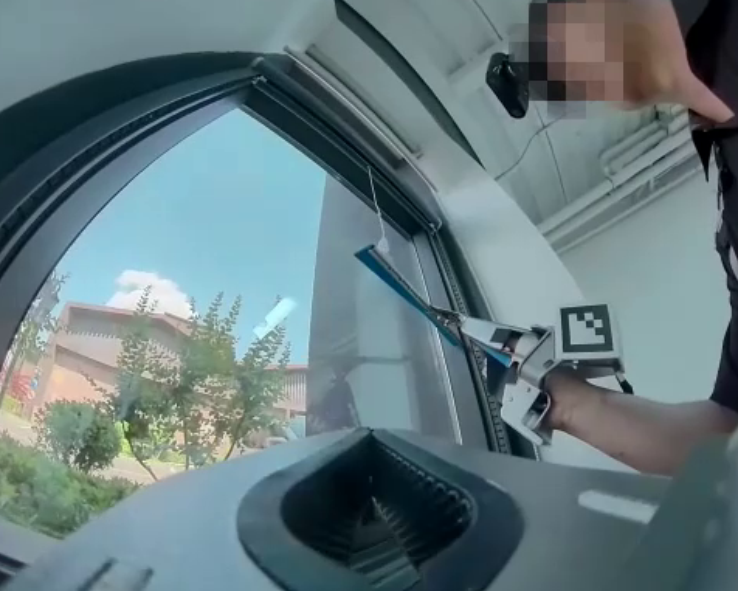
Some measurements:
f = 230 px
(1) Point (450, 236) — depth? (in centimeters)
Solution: Approximately 76.3 cm.
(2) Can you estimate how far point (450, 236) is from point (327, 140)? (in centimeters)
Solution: Approximately 48.2 cm.
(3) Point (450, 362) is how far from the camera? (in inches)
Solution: Approximately 20.7 in.
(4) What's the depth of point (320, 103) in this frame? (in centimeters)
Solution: Approximately 46.8 cm.
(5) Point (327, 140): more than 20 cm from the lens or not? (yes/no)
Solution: Yes.
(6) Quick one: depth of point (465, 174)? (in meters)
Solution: Approximately 0.872 m.
